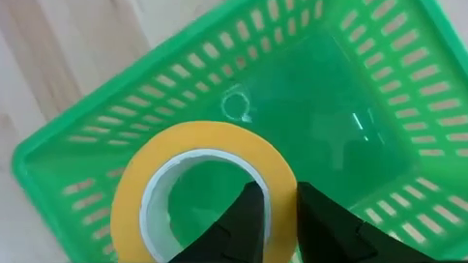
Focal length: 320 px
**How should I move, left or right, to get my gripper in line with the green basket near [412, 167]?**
right

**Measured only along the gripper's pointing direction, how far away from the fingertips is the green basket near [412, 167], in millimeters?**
53 mm

